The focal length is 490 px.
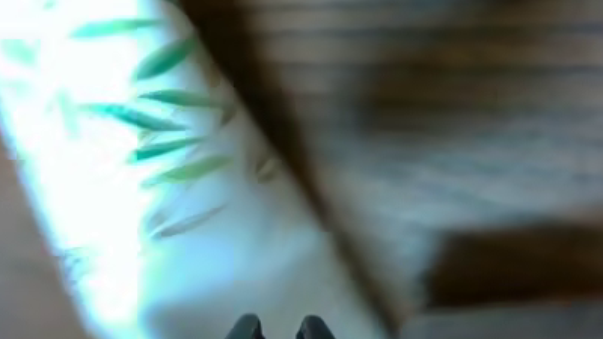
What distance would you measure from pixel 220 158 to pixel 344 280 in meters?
0.045

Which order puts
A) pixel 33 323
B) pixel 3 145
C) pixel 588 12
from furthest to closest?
pixel 33 323, pixel 3 145, pixel 588 12

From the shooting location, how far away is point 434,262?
118 mm

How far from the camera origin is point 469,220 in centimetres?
11.0

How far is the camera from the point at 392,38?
97mm

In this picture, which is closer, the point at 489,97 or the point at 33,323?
the point at 489,97

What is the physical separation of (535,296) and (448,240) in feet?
0.076

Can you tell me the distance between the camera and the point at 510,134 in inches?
3.86

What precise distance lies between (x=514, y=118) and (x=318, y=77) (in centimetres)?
4.0

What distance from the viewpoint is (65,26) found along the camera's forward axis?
0.109 meters

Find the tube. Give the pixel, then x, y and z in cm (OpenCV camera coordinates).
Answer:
(148, 166), at (-3.5, -0.1, 11.0)

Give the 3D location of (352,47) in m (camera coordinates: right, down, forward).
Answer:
(0.010, -0.025, 0.101)

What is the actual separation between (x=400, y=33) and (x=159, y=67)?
5.2 cm

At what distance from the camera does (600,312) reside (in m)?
0.106

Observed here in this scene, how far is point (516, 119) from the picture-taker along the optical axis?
3.79 inches

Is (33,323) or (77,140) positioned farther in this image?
(33,323)

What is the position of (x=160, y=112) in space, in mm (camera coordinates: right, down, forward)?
(-32, -13, 108)

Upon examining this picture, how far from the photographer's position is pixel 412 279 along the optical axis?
12.3 centimetres
